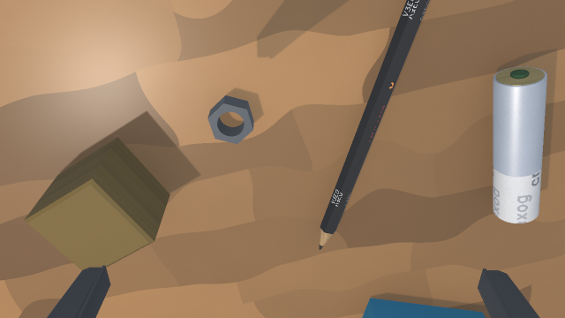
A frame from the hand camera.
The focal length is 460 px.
From the viewpoint of this photo, the battery at (518, 142) is 18.0 cm away.
The nearer to the camera, of the block at (101, 208) and point (295, 176), is the block at (101, 208).
The actual distance between point (123, 124) and the block at (101, 208) is close to 3.9 cm.
The 3D distance between the nut at (229, 131) and the battery at (518, 142) comes to 11.4 cm.
